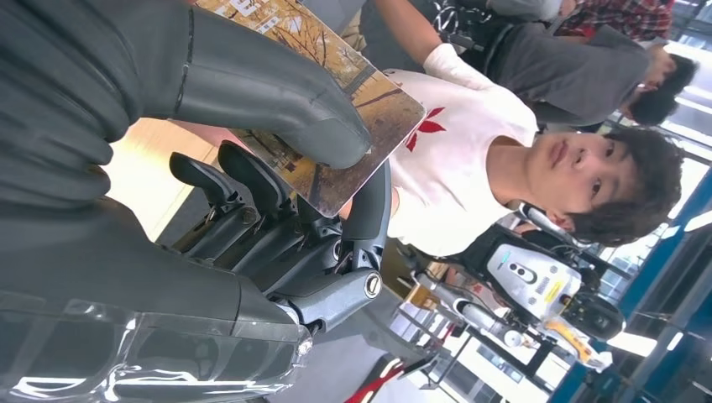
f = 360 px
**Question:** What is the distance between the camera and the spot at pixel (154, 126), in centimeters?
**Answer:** 48.3 centimeters

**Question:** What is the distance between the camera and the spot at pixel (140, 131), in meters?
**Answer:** 0.475 meters

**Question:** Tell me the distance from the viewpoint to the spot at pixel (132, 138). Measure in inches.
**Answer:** 18.6 inches

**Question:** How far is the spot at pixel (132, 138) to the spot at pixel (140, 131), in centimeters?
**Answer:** 1.4 centimeters

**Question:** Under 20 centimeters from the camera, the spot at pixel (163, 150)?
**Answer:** no

